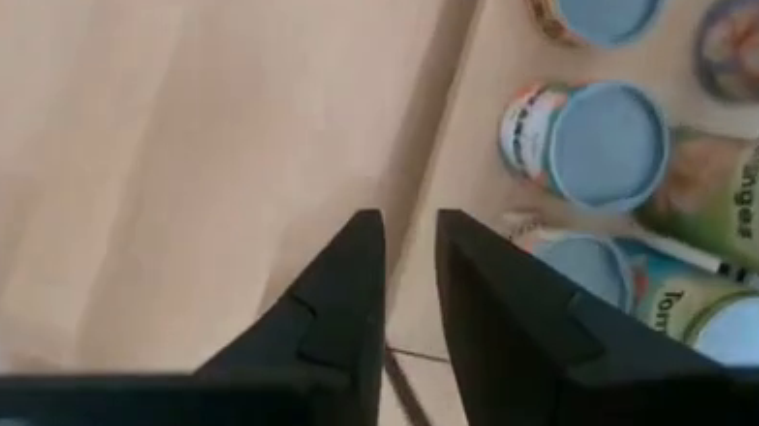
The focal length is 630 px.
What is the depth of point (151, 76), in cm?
35.5
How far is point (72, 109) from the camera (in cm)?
34.8
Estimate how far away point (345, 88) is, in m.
0.378
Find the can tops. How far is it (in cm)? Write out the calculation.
Pixel: (608, 148)
Opposite edges: (594, 208), (625, 84)
Apparent size = √((625 − 594)² + (208 − 84)²) = 128 px
Physical size ≈ 6.3 cm
Distance from the camera = focal length × physical size / apparent size = 630 × 6.3 / 128 = 31.0 cm
